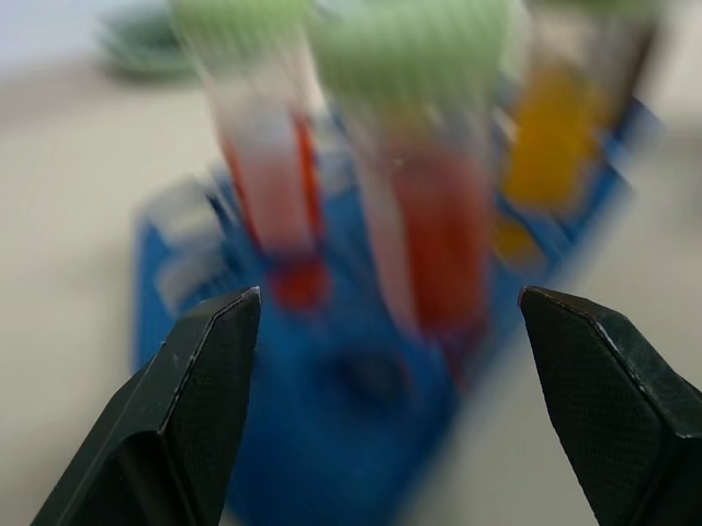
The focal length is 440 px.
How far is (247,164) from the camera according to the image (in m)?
0.148

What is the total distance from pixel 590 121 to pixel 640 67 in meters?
0.065

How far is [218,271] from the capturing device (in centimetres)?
18.0

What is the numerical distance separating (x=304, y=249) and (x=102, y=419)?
11.5 centimetres

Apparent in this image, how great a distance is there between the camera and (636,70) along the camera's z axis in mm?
187

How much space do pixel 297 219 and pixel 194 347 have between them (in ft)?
0.325

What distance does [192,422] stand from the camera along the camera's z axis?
0.063 m

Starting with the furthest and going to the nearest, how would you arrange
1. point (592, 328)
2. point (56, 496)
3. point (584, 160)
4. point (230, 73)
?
point (584, 160) > point (230, 73) > point (592, 328) > point (56, 496)

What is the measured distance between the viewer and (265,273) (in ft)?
0.571

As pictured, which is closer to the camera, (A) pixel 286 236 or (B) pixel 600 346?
(B) pixel 600 346

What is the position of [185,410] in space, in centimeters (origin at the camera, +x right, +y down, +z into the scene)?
(-2.4, 2.1, 6.2)

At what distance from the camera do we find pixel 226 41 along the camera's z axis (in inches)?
4.72

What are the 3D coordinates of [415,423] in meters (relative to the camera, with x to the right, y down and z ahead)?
(0.018, 0.047, 0.127)

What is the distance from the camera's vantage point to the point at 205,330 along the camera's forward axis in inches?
2.85

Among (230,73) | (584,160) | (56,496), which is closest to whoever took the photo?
(56,496)

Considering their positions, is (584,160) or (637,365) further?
(584,160)

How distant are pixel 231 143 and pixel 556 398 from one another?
121 mm

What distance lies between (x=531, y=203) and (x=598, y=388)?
0.117 metres

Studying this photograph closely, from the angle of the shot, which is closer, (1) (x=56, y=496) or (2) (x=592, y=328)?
(1) (x=56, y=496)

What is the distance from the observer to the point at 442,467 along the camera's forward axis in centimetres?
12.6

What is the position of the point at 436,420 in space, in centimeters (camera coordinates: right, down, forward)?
(2.5, 4.7, 12.8)

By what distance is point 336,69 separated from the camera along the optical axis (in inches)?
3.39

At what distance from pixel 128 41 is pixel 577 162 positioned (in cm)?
45.1
